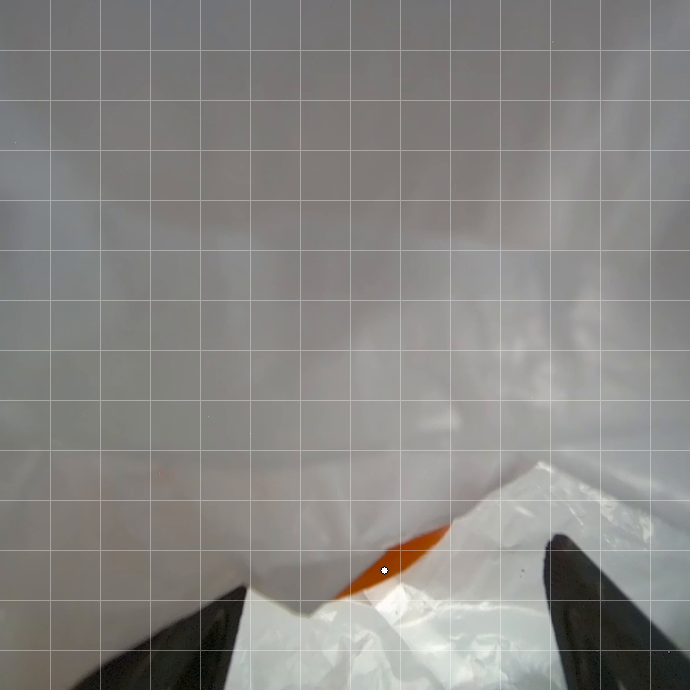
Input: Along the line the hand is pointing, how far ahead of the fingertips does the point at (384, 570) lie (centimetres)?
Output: 4.2cm
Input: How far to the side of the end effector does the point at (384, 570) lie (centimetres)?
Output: Left 0.4cm
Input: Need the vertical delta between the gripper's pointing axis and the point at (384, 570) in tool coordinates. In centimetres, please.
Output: Down 6.5cm
